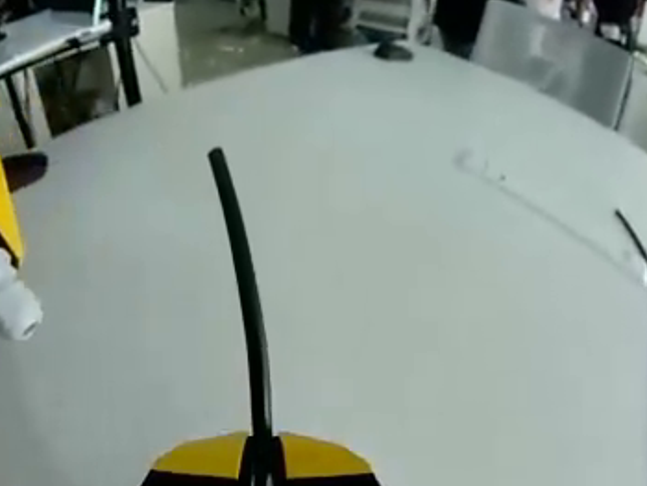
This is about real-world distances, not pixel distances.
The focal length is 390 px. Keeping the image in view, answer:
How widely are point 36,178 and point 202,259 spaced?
0.28m

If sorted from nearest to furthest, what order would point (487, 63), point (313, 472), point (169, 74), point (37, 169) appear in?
1. point (313, 472)
2. point (37, 169)
3. point (487, 63)
4. point (169, 74)

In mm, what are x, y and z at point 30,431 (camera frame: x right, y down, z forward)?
(-186, 128, 182)

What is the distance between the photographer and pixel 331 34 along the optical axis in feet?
10.25

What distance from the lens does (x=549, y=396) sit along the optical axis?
0.25 meters

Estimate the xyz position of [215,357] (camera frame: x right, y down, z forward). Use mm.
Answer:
(-72, 79, 253)

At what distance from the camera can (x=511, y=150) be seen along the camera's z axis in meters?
0.55

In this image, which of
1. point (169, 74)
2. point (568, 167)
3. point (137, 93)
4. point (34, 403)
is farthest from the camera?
point (169, 74)

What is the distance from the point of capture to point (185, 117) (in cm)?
53.2

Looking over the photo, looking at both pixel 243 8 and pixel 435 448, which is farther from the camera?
pixel 243 8

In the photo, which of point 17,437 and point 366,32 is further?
point 366,32

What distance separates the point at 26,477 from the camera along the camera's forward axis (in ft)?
0.52

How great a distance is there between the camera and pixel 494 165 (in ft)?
1.66

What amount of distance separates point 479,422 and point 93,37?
0.65 metres

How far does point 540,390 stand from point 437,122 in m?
0.45

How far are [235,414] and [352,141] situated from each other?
1.260 feet

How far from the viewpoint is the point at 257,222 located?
36.5 cm

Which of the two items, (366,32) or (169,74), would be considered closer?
(169,74)

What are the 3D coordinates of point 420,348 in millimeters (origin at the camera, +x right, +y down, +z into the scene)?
(74, 77, 277)

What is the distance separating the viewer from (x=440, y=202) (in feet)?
1.39

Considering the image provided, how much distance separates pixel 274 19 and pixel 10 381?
4.35 meters

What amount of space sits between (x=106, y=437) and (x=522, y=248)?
406mm

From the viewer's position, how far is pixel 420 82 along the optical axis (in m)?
0.75
